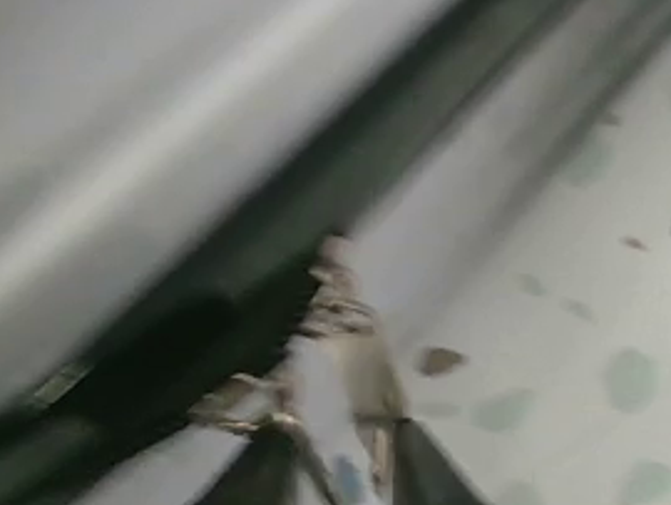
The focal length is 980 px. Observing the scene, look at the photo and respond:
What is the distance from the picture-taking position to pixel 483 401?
0.25m

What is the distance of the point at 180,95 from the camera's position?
0.353 ft

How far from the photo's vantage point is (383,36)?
0.440 ft

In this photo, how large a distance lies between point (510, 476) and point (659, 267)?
0.08 meters

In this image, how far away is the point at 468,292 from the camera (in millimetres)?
271

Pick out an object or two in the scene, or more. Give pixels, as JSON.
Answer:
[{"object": "shell", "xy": [339, 317]}]

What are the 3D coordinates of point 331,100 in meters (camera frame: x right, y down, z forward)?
(0.000, -0.020, 0.132)

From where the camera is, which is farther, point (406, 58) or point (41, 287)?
point (406, 58)

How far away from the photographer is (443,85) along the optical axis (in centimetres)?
15.0

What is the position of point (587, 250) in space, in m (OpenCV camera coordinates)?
(0.071, 0.000, 0.277)

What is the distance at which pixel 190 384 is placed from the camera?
127mm

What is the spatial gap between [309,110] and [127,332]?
37mm

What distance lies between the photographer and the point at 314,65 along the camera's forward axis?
0.411 feet

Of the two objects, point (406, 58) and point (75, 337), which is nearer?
point (75, 337)

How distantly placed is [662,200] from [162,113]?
0.695 feet

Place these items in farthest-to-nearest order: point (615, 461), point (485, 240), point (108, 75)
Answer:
1. point (485, 240)
2. point (615, 461)
3. point (108, 75)

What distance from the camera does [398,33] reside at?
0.14m

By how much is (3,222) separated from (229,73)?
0.03 meters
